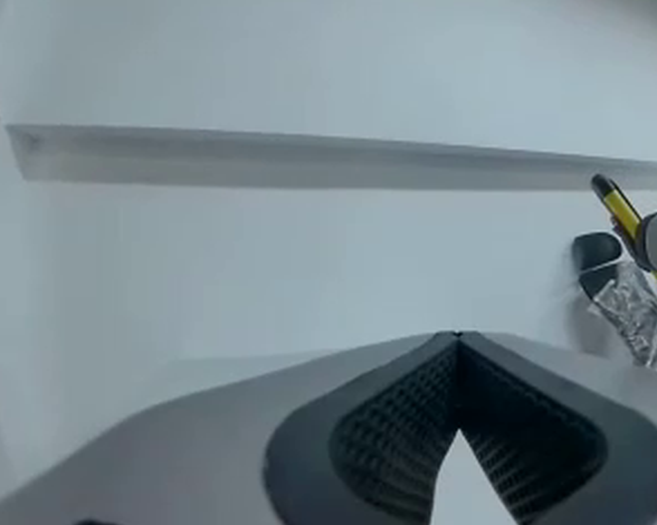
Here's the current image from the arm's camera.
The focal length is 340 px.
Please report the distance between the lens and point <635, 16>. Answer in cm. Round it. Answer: 129 cm
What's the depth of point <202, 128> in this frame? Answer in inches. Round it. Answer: 44 in
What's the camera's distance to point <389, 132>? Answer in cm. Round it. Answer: 116 cm
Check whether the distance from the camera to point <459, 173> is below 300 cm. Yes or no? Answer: Yes
